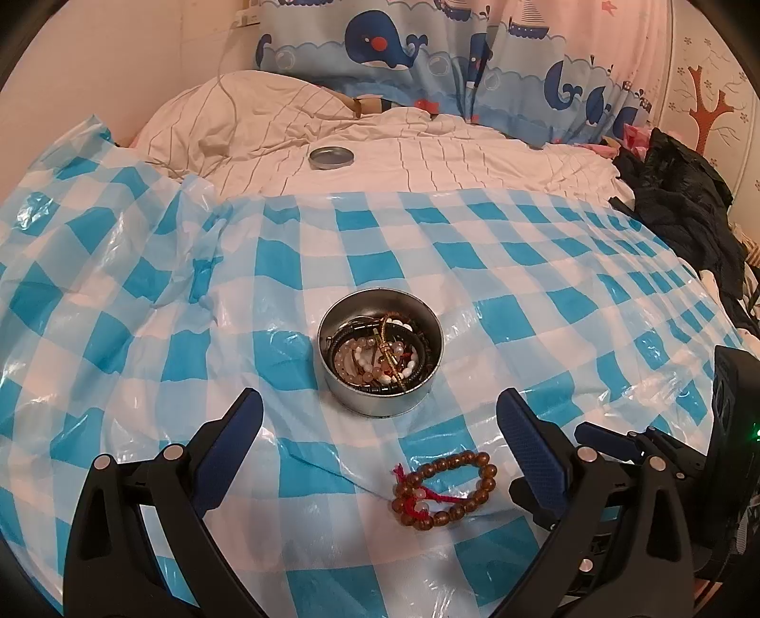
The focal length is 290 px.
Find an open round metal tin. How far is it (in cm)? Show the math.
Position in the image: (361, 400)
Endpoints: (318, 329), (435, 372)
Span in the image = √((435 - 318)² + (372 - 329)²) = 125 px
True span ≈ 9.6 cm
Depth = focal length × true span / span in the image = 290 × 9.6 / 125 = 22.3 cm
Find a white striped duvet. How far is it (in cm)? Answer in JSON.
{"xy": [428, 157], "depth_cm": 63.3}
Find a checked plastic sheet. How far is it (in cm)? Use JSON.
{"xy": [474, 265], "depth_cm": 34.6}
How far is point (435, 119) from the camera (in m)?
0.801
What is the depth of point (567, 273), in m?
0.348
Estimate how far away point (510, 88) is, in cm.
71.0
